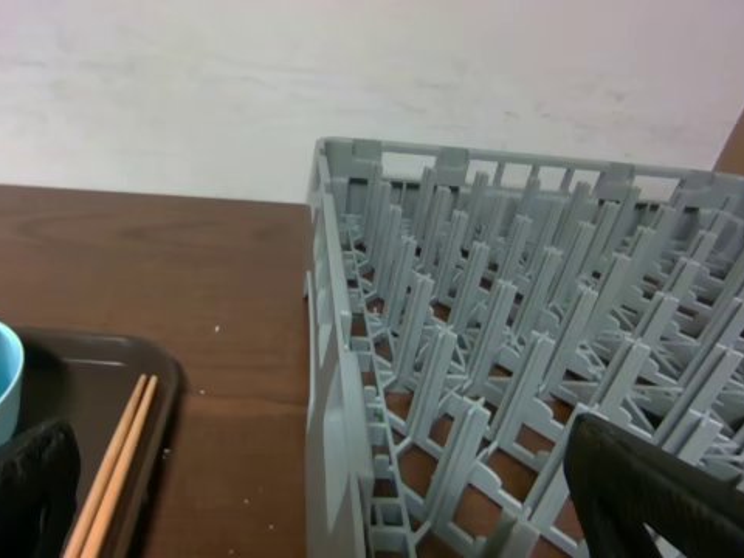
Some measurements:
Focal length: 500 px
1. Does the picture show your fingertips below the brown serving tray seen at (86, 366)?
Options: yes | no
yes
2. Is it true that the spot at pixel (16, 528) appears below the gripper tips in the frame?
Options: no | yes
yes
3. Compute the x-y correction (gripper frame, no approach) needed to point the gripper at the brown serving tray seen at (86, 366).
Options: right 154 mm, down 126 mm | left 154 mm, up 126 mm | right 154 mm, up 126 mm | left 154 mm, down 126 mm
left 154 mm, down 126 mm
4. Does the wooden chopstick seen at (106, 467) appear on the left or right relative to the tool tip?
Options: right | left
left
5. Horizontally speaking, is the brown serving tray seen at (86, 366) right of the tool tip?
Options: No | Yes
No
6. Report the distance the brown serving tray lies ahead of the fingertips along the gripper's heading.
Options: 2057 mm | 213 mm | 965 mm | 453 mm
213 mm
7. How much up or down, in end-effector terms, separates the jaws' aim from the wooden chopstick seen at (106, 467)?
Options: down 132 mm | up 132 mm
down 132 mm
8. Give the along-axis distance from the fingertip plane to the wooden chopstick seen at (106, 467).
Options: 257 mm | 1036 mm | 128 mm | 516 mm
128 mm
